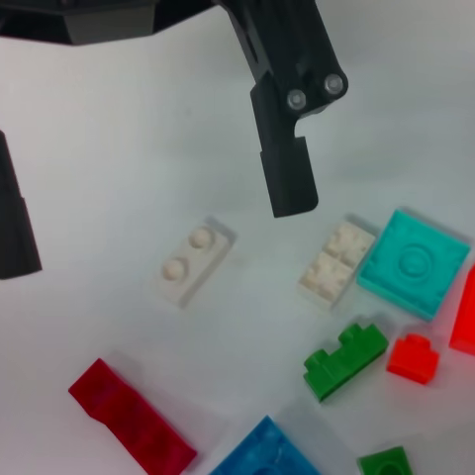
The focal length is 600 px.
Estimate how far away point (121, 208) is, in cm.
24.7
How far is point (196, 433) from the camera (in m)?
0.214
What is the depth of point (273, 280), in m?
0.233
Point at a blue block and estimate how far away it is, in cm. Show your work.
Location: (414, 262)
Opposite edges: (393, 302), (432, 226)
Apparent size = sqrt((432 - 393)**2 + (302 - 226)**2) = 85 px
Physical size ~ 3.3 cm
Distance from the camera = focal length * physical size / apparent size = 600 * 3.3 / 85 = 23.3 cm
